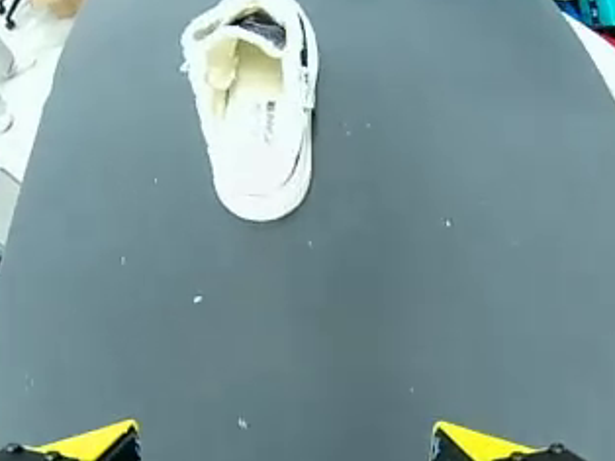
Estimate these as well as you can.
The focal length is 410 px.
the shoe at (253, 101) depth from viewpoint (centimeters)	34.5
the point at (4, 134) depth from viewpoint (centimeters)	142.4
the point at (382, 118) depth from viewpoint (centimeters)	36.9
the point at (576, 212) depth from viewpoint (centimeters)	32.8
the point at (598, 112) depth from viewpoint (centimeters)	38.3
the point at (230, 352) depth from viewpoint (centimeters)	28.6
